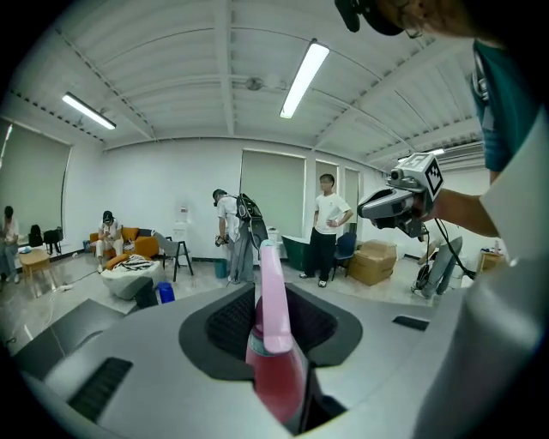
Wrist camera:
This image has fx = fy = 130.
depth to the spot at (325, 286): 1.958 m
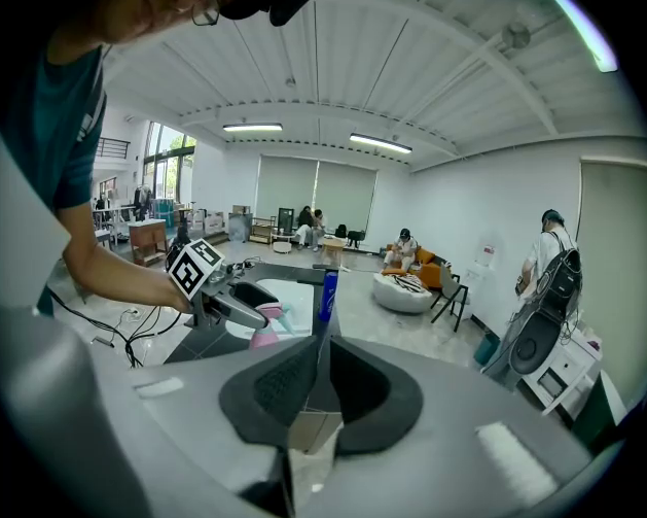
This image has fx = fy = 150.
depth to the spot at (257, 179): 4.461 m
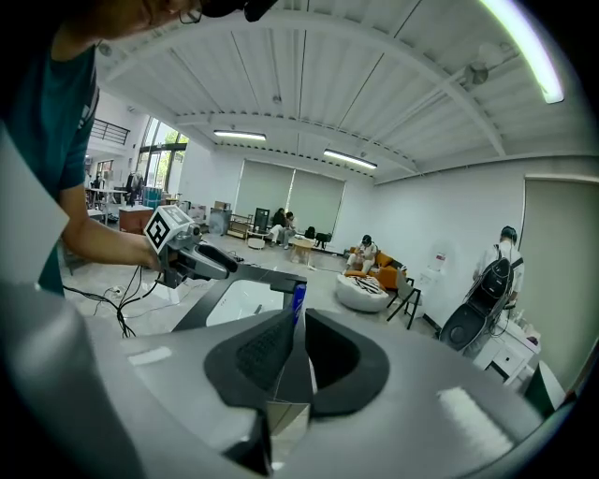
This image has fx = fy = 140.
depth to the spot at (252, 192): 4.845 m
